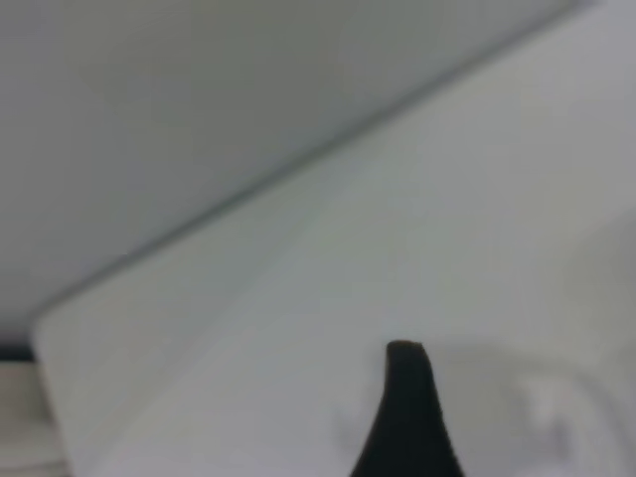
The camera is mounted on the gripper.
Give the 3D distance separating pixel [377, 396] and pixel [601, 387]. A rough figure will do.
16cm

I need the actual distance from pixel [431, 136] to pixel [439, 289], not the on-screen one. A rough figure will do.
13cm

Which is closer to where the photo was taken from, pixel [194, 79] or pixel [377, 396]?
Pixel [194, 79]

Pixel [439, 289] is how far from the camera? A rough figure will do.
49cm

